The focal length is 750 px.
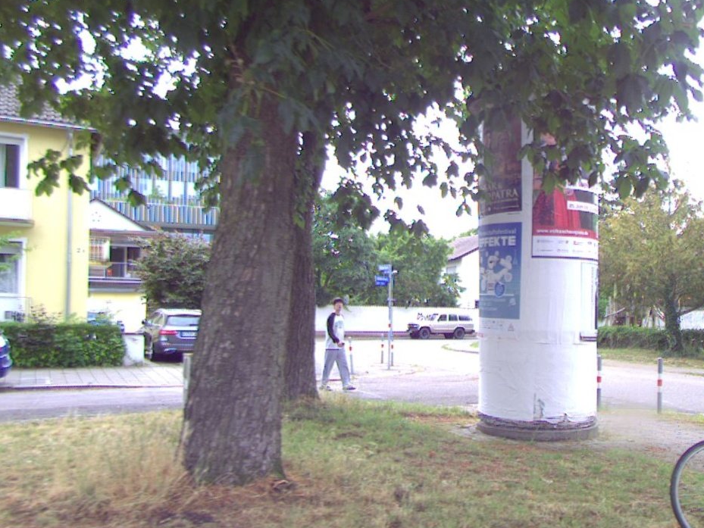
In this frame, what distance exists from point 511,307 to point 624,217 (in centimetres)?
1933

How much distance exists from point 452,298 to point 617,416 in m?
49.4

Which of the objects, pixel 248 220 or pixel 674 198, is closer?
pixel 248 220

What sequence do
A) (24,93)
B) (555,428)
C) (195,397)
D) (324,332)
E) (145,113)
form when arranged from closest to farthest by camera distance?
(195,397), (145,113), (24,93), (555,428), (324,332)

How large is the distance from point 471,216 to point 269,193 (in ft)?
13.1

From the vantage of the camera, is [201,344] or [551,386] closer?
[201,344]

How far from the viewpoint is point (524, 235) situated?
8146mm

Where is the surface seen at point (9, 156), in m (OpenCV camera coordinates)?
(-11.31, -3.39, 26.50)

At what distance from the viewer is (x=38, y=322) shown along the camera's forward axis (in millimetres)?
19652

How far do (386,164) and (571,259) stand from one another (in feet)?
8.65

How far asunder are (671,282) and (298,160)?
67.4 feet

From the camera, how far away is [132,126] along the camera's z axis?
580 cm

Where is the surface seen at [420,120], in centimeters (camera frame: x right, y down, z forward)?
(69, -136, 742)

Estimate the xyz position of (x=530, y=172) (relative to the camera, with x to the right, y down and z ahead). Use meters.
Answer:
(1.98, -0.97, 8.15)

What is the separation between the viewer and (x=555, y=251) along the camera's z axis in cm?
811

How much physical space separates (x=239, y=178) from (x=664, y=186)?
24.4 m

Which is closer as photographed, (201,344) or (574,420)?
(201,344)

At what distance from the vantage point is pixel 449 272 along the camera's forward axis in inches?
2249

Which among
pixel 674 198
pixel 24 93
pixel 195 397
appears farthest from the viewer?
pixel 674 198

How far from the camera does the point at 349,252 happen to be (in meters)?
50.3

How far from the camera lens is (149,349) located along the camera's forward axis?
22.2 meters

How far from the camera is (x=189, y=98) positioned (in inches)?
254

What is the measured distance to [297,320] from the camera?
960 cm
